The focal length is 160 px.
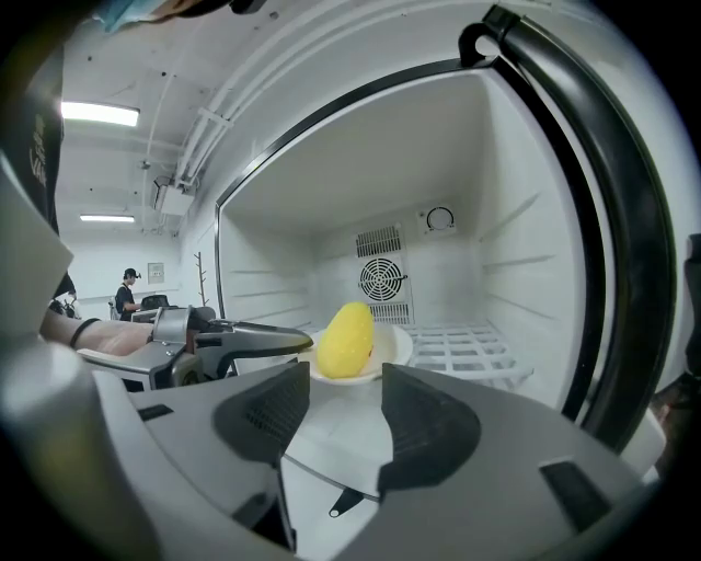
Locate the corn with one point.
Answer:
(344, 340)

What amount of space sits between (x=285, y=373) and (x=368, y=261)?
267 millimetres

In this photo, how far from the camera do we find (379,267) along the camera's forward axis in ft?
1.020

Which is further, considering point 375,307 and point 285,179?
point 375,307

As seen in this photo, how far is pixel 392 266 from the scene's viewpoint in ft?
0.980

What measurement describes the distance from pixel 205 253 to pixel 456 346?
2611mm

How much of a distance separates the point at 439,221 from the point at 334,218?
0.652ft

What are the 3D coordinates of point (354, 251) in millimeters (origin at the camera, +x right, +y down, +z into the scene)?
(19, -61, 339)

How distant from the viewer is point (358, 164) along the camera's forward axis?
17.6 centimetres

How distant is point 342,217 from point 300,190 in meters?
0.119

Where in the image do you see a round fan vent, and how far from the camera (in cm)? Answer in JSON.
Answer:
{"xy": [381, 278], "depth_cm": 30.9}

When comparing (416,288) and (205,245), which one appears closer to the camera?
(416,288)

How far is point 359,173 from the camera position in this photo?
0.632 ft

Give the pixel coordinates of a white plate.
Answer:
(393,348)

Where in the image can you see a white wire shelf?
(470, 344)

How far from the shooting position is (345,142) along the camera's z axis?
141mm

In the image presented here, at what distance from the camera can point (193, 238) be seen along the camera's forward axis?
2.223 metres

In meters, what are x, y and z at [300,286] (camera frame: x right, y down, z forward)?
(-0.100, 0.013, 0.365)

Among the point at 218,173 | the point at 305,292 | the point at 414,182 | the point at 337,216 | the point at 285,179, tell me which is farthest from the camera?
the point at 218,173

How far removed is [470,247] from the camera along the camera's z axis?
23.2 centimetres

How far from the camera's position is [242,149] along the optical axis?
140.6 centimetres
